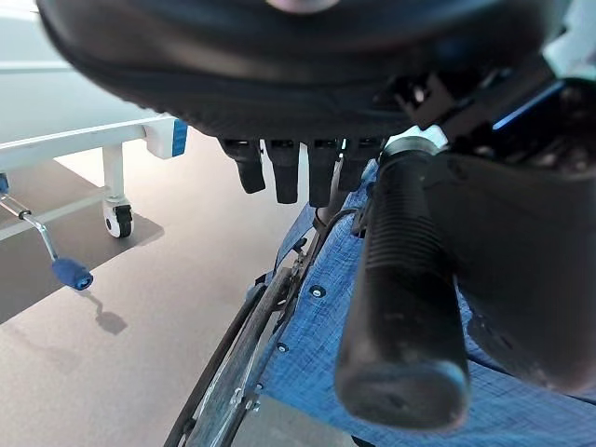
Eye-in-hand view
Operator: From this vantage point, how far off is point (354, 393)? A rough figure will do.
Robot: 7 cm
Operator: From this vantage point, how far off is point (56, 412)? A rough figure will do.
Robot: 39 cm
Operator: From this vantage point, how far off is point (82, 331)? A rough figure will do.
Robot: 48 cm
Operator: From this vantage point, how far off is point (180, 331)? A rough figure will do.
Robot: 53 cm
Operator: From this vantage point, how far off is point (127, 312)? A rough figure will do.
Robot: 53 cm
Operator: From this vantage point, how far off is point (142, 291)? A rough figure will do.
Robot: 57 cm
